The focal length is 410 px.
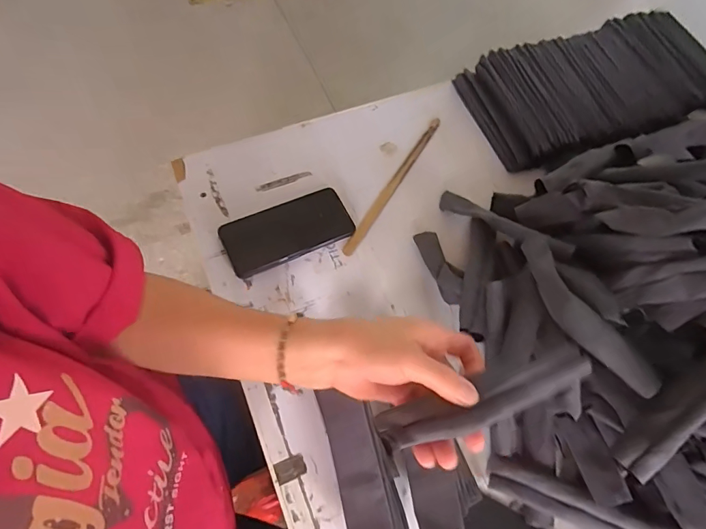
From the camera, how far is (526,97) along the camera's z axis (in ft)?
2.056

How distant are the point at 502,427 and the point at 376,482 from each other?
0.154m

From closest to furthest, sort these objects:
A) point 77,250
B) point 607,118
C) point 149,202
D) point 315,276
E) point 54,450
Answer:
point 54,450 → point 77,250 → point 315,276 → point 607,118 → point 149,202

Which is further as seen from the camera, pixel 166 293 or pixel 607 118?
pixel 607 118

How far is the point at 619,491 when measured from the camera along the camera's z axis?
387 mm

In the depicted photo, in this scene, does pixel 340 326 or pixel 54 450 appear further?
pixel 340 326

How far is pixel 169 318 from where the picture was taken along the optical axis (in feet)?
1.136

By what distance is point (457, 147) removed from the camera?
0.632m

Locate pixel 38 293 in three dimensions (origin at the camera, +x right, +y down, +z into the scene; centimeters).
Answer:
(-19.7, 1.8, 25.9)

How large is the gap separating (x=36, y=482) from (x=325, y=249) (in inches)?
14.74

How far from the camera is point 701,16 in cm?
68.1

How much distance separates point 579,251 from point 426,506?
31.7 centimetres

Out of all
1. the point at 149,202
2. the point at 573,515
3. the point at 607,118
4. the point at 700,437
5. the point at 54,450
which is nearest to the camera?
the point at 54,450

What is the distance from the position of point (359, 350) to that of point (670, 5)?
0.841 m

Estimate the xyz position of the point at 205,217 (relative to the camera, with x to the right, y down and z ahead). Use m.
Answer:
(-0.197, -0.063, 0.553)

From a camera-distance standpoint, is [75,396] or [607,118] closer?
[75,396]

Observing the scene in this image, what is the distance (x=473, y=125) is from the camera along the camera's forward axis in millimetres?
639

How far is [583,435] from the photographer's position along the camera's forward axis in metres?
0.438

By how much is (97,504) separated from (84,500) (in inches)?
0.42

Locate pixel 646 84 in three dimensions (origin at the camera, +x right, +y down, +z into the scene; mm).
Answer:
(436, -267, 616)

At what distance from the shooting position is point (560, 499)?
41.3 cm

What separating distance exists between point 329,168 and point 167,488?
44.8 cm

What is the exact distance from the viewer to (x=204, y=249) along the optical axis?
53.6cm
